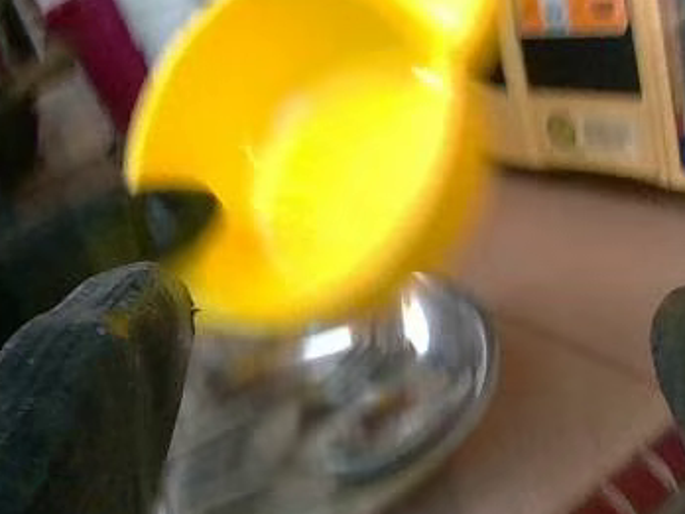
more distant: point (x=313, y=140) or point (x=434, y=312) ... Point (x=434, y=312)
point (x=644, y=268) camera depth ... 13.7 inches
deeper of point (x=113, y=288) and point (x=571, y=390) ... Point (x=571, y=390)
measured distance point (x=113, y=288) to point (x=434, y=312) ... 10.2 inches
